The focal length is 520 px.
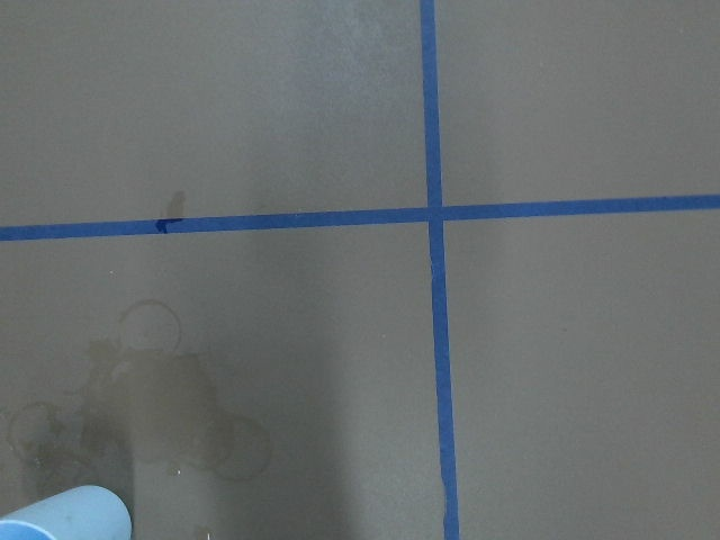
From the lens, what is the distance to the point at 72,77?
367 mm

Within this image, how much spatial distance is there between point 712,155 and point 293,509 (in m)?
0.371

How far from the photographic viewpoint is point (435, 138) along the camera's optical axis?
1.174ft

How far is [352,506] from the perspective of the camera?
1.136ft

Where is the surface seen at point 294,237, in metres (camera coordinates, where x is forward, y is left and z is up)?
(0.357, 0.045, 0.021)

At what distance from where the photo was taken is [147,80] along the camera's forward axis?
36.6 cm

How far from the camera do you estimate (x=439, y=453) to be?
0.346m

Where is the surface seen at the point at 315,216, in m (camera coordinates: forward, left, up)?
(0.357, 0.031, 0.035)

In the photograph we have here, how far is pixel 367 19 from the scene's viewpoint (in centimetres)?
36.4

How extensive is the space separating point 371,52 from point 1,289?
0.306 m

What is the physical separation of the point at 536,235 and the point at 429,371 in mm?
117

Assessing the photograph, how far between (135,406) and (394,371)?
6.99 inches

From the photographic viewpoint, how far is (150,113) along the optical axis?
1.195 feet

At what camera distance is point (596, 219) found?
35.2 cm

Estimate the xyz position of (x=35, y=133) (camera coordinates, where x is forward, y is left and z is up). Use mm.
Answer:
(366, 230, 95)

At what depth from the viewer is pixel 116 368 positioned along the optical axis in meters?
0.355

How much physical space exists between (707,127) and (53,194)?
1.490 feet

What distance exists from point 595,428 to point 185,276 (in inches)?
11.62
